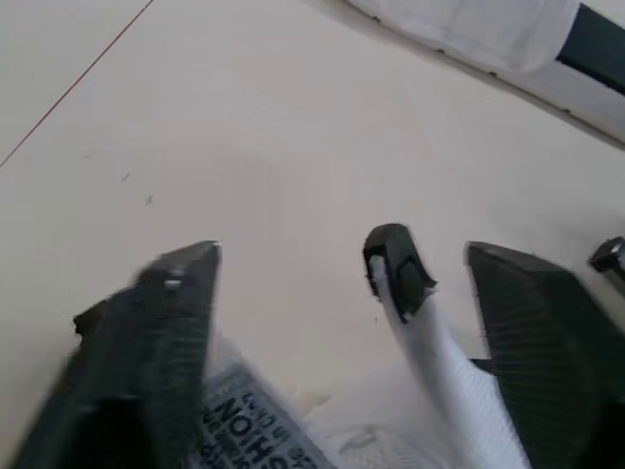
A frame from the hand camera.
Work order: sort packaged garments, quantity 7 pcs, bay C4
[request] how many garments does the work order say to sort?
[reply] The work order says 7 pcs.
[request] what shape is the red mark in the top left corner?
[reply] It's a thin, straight diagonal line.
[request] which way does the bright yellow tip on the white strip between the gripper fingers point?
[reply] The tip on that white strip is black, not yellow, and it points up, away from the bottom edge of the photo.
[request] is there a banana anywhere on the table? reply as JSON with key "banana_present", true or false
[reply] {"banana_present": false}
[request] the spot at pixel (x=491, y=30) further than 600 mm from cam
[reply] No
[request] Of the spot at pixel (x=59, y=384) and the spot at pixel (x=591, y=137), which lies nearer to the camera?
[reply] The spot at pixel (x=59, y=384)
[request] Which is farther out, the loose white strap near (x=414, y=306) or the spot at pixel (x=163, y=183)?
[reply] The spot at pixel (x=163, y=183)
